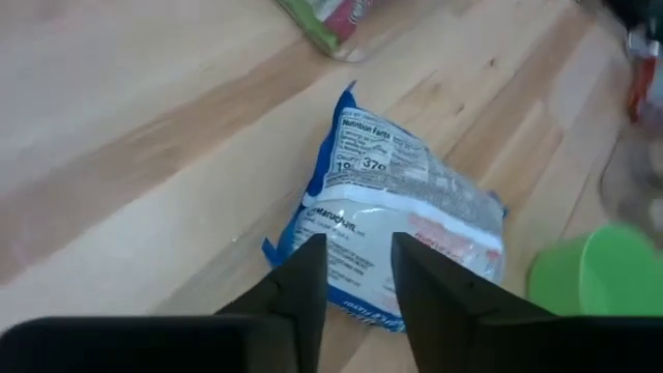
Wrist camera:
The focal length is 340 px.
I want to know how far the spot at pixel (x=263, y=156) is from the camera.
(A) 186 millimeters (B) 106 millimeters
A
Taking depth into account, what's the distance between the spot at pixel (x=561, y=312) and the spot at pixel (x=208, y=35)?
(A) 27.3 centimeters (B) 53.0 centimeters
A
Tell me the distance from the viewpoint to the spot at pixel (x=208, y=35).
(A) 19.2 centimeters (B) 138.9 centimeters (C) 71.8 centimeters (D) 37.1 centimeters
A
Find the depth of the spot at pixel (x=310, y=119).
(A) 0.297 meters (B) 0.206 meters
B
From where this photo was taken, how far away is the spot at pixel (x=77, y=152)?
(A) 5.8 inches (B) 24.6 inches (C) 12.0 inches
A
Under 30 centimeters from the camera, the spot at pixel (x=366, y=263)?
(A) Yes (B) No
A
